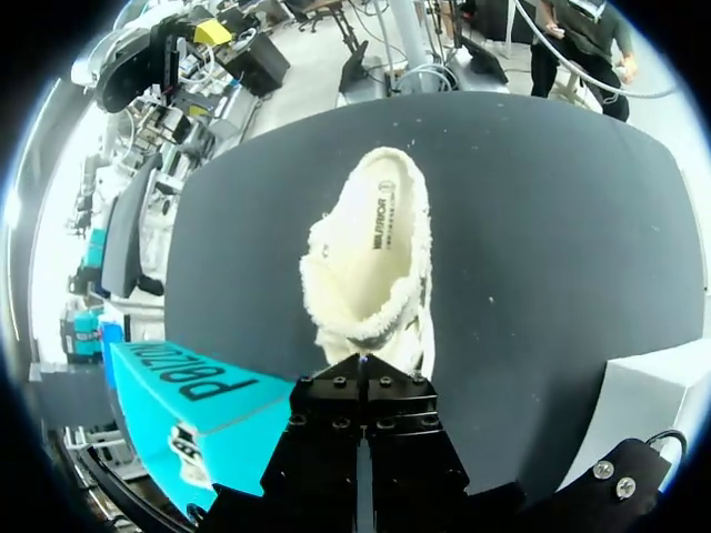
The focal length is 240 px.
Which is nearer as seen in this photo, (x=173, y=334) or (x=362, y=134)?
(x=362, y=134)

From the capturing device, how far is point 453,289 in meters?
0.220

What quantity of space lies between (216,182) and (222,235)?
0.137 m

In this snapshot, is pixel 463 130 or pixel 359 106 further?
pixel 359 106

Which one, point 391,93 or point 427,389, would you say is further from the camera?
point 391,93

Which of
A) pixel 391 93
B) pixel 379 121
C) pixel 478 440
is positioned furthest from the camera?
pixel 391 93

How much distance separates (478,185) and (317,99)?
64.84 inches

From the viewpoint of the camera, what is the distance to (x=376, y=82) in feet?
2.634

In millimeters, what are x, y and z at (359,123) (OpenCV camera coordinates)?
(-4, -210, 282)

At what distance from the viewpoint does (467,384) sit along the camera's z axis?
20.1 cm

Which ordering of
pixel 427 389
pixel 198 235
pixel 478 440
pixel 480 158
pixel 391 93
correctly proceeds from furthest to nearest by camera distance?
pixel 391 93, pixel 198 235, pixel 480 158, pixel 478 440, pixel 427 389

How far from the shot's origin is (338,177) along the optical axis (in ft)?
0.916

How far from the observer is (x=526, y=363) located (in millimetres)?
183

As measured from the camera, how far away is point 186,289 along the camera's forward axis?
1.207ft

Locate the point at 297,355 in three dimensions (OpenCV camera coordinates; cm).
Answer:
(-7.9, 10.0, 26.7)

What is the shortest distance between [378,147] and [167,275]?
0.524m

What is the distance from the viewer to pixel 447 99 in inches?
9.64

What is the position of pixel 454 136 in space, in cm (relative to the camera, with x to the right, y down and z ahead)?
(11.3, -16.8, 23.6)

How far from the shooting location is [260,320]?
0.291 meters

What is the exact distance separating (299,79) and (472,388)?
89.62 inches

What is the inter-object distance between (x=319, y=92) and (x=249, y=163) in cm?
149.8

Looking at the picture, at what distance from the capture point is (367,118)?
0.918 feet

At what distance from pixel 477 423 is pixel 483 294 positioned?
0.139 metres
